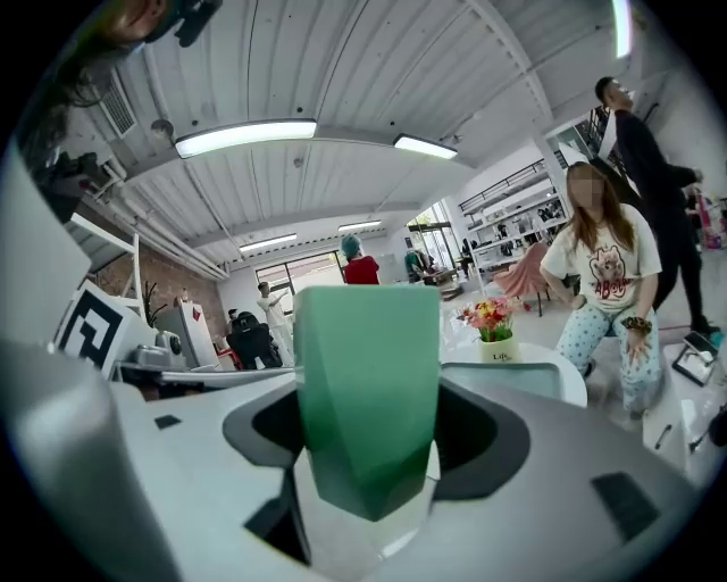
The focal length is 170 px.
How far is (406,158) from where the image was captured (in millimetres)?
2428

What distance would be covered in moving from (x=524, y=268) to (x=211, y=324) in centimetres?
532.5

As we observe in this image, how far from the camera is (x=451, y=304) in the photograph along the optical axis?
11.685ft

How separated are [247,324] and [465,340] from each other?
2580 millimetres

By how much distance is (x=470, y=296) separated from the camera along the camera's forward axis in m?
3.51

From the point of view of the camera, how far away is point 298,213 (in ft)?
10.13

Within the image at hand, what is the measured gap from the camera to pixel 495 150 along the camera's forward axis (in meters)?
2.34

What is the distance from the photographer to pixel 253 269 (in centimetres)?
408.5

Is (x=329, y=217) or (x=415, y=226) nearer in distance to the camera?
(x=329, y=217)

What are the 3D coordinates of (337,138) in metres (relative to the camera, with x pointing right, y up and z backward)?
(-0.342, 1.675, -1.515)

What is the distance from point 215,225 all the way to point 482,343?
12.289 ft

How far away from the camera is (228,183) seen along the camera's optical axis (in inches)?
65.47

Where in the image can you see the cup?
(368, 392)

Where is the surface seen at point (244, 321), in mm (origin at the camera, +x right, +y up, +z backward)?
(-1414, -362, -1688)

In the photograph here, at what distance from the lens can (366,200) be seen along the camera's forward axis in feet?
11.68

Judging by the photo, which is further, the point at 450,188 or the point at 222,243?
the point at 450,188

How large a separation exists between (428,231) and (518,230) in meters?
3.13
